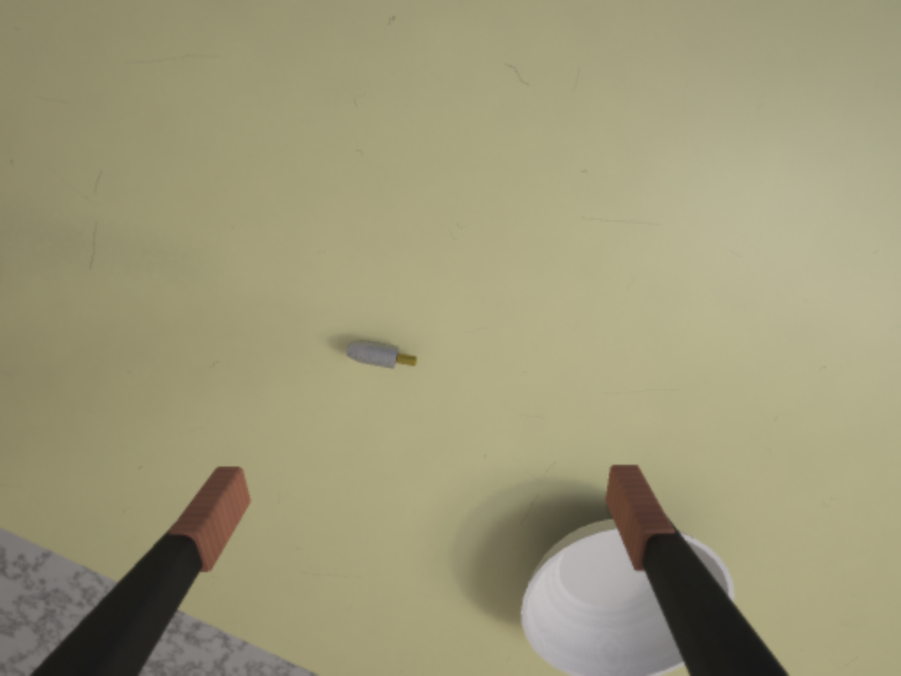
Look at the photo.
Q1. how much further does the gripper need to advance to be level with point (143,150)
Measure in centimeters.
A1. 13.5 centimeters

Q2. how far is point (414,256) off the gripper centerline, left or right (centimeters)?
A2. left: 1.4 centimeters

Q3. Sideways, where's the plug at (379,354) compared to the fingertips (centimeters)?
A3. left: 3.2 centimeters

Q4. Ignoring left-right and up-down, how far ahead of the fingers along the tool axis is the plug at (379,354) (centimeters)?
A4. 11.8 centimeters

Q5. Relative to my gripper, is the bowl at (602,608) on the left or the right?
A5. right

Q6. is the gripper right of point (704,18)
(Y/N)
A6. N

